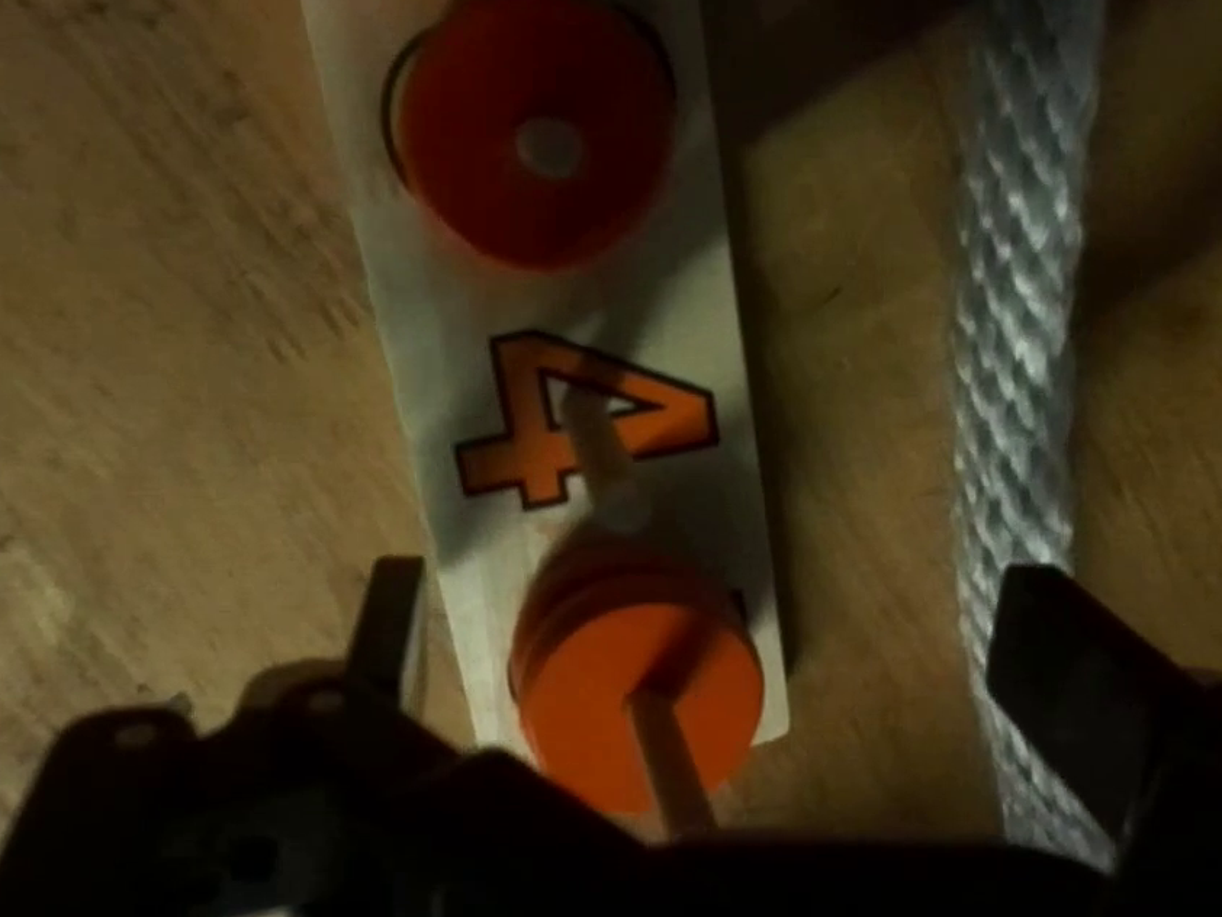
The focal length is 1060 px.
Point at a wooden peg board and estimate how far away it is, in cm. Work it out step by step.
Location: (481, 322)
Edges: (386, 353), (736, 308)
Span in pixels = sqrt((736 - 386)^2 + (353 - 308)^2) = 353 px
Real span: about 5.2 cm
Depth = focal length * real span / span in pixels = 1060 * 5.2 / 353 = 15.6 cm
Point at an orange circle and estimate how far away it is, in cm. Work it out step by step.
Location: (539, 57)
Edges: (402, 84), (664, 171)
Span in pixels = sqrt((664 - 402)^2 + (171 - 84)^2) = 276 px
Real span: about 3.5 cm
Depth = focal length * real span / span in pixels = 1060 * 3.5 / 276 = 13.4 cm
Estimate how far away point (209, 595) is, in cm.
17.6
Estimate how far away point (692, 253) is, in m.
0.154
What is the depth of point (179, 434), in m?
0.168
